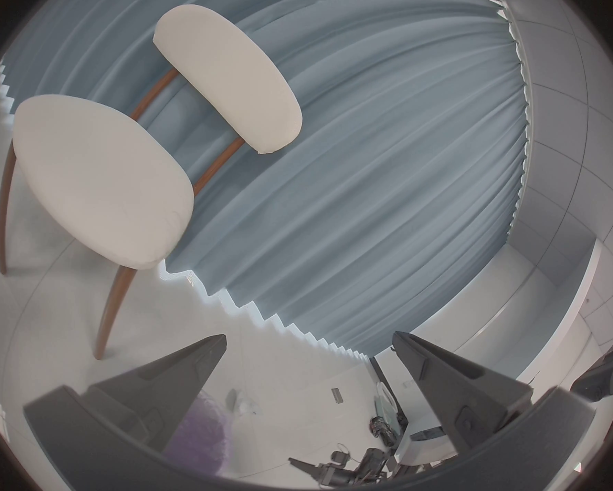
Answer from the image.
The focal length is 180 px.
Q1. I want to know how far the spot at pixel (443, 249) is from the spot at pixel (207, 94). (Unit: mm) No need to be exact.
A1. Estimated: 1613 mm.

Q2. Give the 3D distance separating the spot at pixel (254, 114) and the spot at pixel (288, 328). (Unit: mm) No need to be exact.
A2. I get 1232 mm.

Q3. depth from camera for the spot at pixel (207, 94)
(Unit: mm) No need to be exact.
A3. Roughly 350 mm.

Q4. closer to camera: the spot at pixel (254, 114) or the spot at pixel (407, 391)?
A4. Should be the spot at pixel (254, 114).

